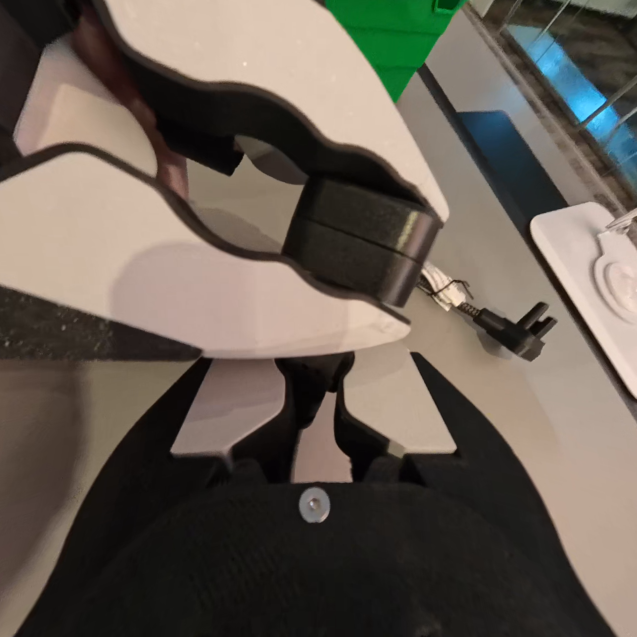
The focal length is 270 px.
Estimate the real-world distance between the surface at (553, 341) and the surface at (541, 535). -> 283 mm.
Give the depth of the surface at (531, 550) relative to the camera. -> 47 mm.
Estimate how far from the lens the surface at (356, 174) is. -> 68 mm.
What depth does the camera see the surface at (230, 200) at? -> 215 mm.
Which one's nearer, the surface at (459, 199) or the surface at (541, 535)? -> The surface at (541, 535).
